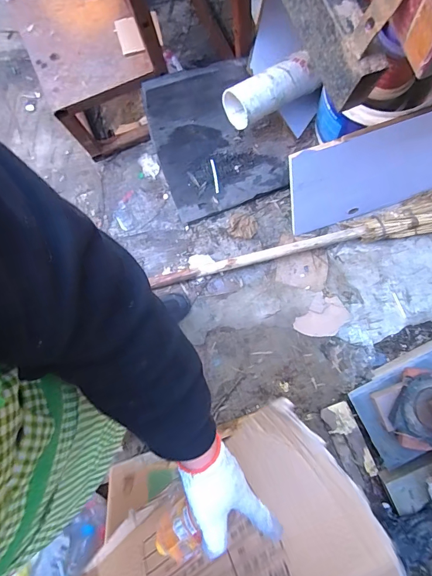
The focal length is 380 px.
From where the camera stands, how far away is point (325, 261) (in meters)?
1.290

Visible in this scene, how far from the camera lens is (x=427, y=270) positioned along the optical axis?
4.067 feet

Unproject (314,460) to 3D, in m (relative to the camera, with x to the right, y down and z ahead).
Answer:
(0.156, 0.272, 0.594)

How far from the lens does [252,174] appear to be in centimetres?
131.1

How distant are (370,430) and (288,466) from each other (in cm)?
62.0

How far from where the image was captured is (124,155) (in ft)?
4.568

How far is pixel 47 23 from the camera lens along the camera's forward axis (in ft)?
3.723

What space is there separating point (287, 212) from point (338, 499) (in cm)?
97.7

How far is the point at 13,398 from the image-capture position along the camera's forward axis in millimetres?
235

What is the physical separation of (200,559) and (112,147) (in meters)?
1.263

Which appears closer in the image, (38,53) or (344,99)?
(344,99)

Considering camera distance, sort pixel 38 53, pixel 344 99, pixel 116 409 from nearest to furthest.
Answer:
1. pixel 116 409
2. pixel 344 99
3. pixel 38 53

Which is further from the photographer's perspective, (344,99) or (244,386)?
(244,386)

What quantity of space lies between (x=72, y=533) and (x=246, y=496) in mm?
753

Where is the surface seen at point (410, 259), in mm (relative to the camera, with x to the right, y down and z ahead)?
(663, -100, 1254)

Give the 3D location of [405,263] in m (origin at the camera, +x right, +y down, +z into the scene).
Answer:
(0.648, -0.086, 1.256)

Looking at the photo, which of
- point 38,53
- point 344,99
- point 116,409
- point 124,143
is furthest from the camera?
point 124,143

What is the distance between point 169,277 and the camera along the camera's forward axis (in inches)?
51.11

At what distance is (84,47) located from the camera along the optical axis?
110.3 cm

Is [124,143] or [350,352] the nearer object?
[350,352]

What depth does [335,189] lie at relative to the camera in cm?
113.6

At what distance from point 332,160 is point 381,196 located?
33.4 centimetres

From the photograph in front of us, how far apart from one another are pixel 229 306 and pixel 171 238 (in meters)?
0.319
